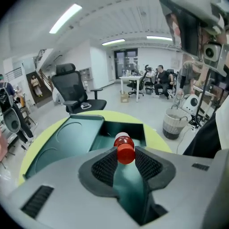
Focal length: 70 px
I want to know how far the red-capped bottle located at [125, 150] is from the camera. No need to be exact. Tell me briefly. Approximately 0.1 m.
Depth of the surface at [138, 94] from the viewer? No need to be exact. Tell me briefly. Estimated at 1.9 m.
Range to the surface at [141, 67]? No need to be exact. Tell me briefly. About 3.9 m from the camera.
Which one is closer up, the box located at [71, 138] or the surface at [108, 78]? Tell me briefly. The box located at [71, 138] is nearer.
